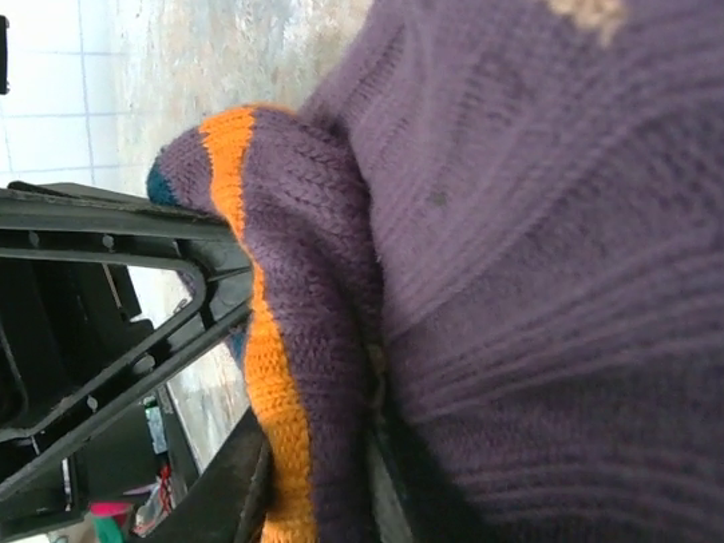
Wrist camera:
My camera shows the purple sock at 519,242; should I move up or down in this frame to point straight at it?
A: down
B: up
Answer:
B
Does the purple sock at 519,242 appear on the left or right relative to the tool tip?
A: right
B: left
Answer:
A
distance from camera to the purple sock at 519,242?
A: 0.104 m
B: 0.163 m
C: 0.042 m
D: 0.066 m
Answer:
D
